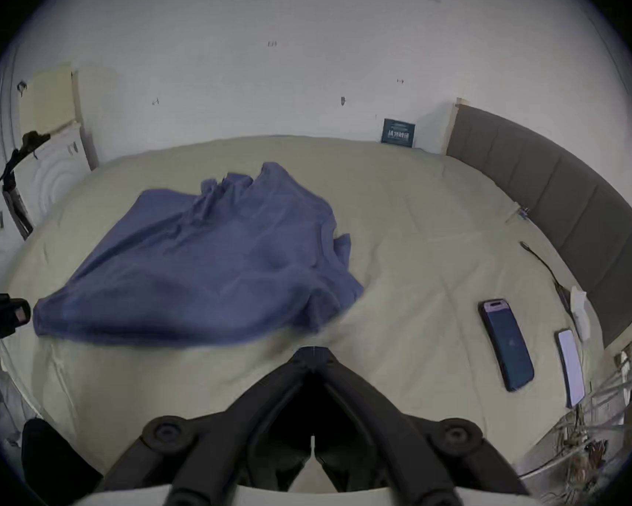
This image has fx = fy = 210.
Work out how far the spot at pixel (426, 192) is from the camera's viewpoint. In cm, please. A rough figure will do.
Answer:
48 cm
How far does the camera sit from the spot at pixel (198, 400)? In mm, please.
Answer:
155 mm
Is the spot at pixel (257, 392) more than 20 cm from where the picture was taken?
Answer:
no
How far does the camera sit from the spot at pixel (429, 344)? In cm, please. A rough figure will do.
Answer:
21 cm
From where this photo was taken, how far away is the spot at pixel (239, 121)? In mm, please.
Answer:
857 mm
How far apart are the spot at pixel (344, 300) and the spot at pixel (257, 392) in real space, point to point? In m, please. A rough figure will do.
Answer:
0.19 m
